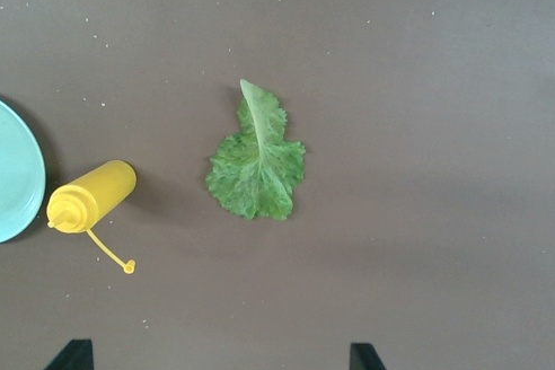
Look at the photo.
To stack the yellow squeeze bottle near column 94, row 195 on top of the green lettuce leaf near column 258, row 158, which way across the picture must the yellow squeeze bottle near column 94, row 195 be moved, left or right?
Options: left | right
right

One statement says the yellow squeeze bottle near column 94, row 195 is right of the image centre; another says it is left. Which should be rejected, the second or the first?
Options: the first | the second
the first

